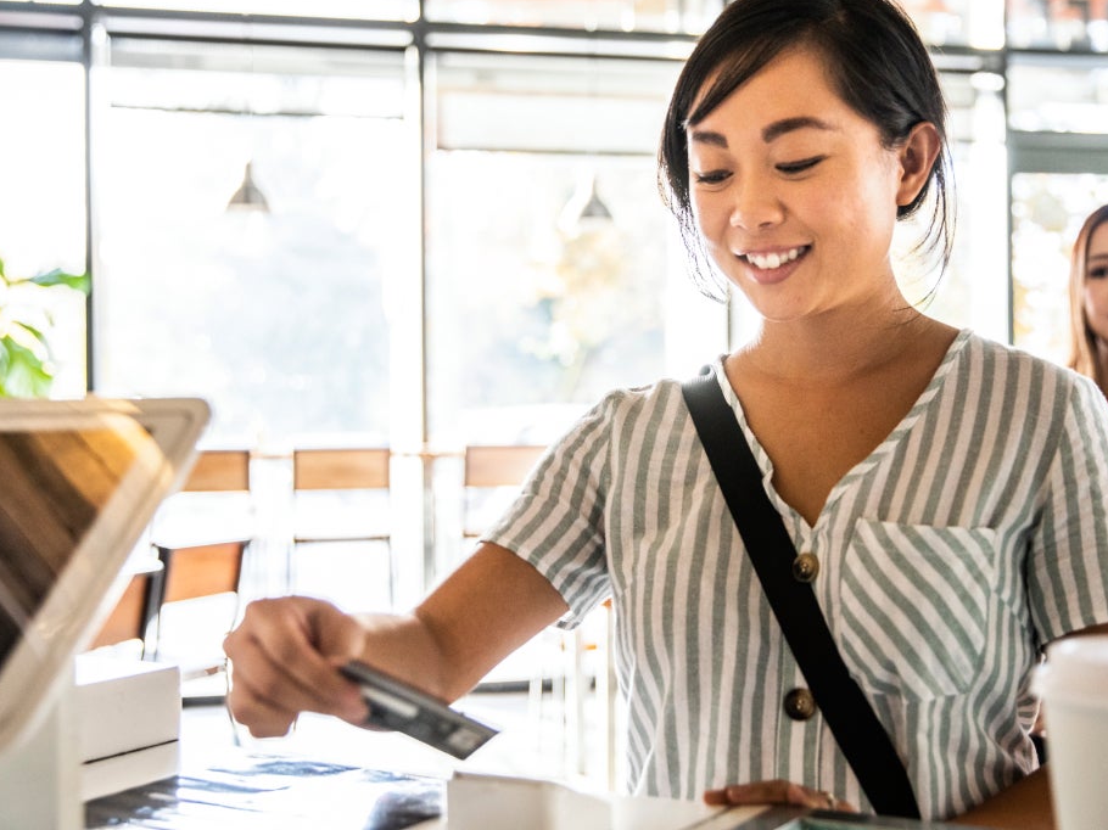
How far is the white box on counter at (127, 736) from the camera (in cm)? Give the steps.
Opposite edges: (98, 652), (98, 799)
Actual size ~ 11.9 cm
Size in pixels = 799 - 652 = 147 px
Focal length ~ 1310 px
Depth = focal length * actual size / size in pixels = 1310 * 11.9 / 147 = 106.0 cm
